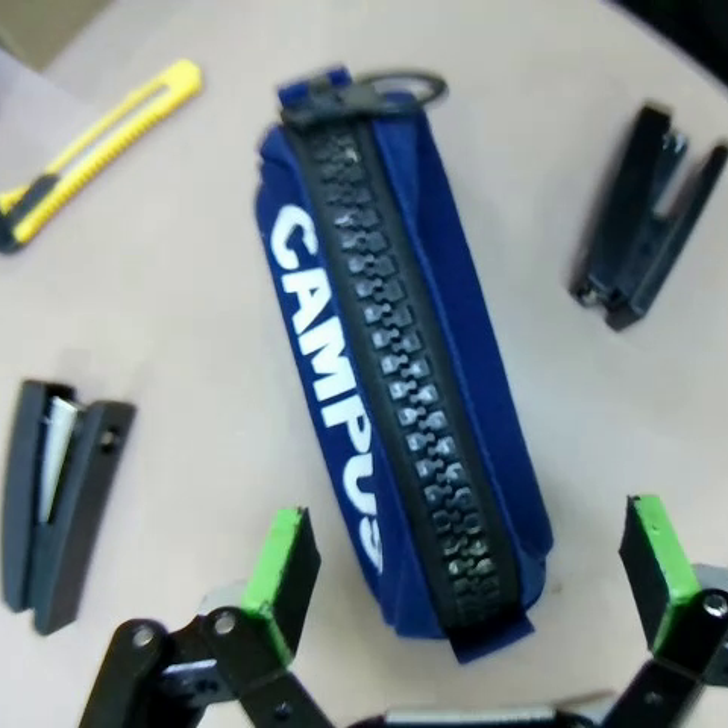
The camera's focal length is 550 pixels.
will need to grip the navy case at 481,364, how wide is it
8.3 cm
